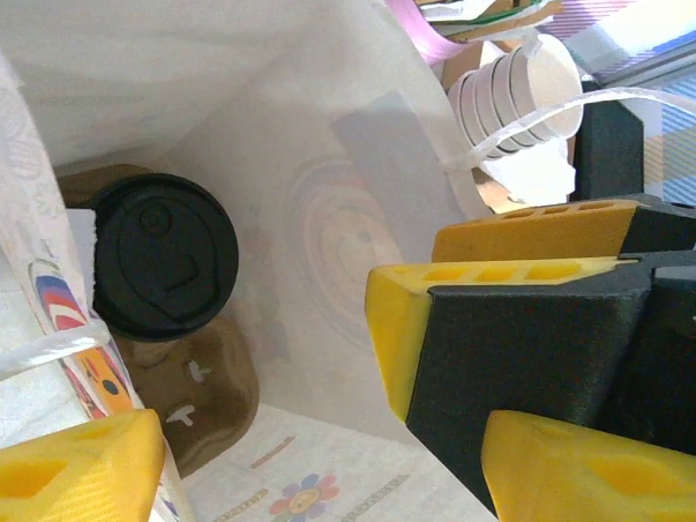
1. What is the depth value of the lid near (165, 255)? Tell me briefly.
The depth is 22.7 centimeters.
2. Please check if the fingers are aligned to the lid near (165, 255) within 5 centimeters.
nope
